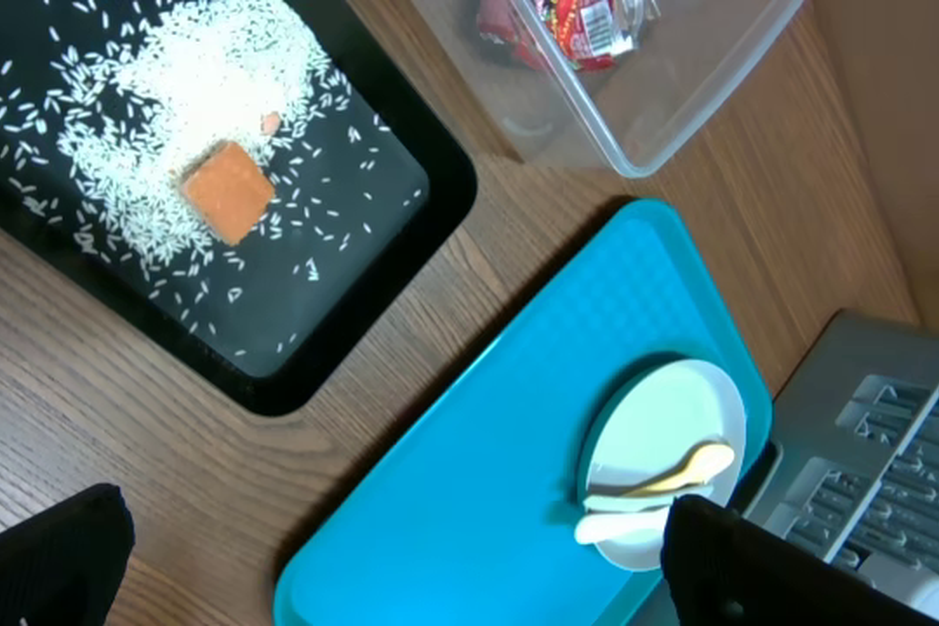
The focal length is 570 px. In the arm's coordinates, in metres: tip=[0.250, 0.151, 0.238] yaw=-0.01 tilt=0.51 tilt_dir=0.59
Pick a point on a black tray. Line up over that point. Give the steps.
Black tray: pixel (266, 339)
Spot straight below the gripper: (213, 302)
Error right in the picture ≈ 0.028 m
Error up in the picture ≈ -0.024 m
Picture right, in the arm's axes = (cos(yaw), sin(yaw)) = (cos(-0.01), sin(-0.01)) = (1.000, -0.010)
Picture up, in the arm's axes = (-sin(yaw), cos(yaw)) = (0.010, 1.000)
Move = error right × picture right + error up × picture up = 0.028 × (1.000, -0.010) + (-0.024) × (0.010, 1.000) = (0.028, -0.024) m
New position = tip + move = (0.250, 0.151) + (0.028, -0.024) = (0.278, 0.127) m
Distance to move = √(0.028² + (-0.024)²) = 0.037 m
Lined up already (within 0.02 m)? 0.037 ≥ 0.02, so no
